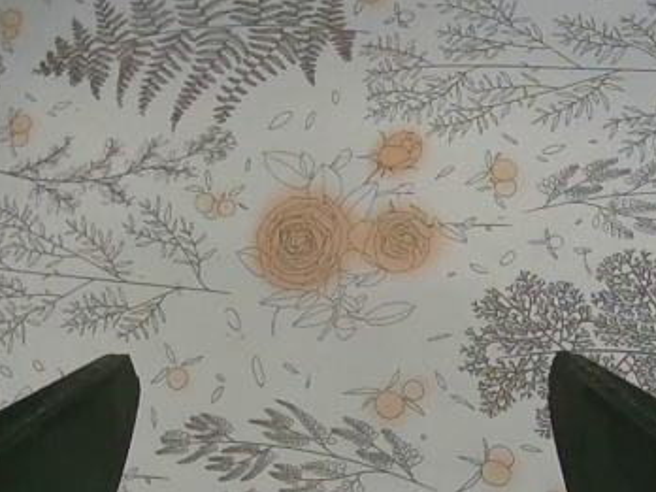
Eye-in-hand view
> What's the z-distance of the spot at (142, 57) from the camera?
0.36 metres, roughly.
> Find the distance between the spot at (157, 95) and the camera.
Around 0.35 metres.
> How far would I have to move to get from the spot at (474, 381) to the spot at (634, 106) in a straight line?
It's about 0.13 metres.
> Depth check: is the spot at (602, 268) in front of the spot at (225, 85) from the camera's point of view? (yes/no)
yes
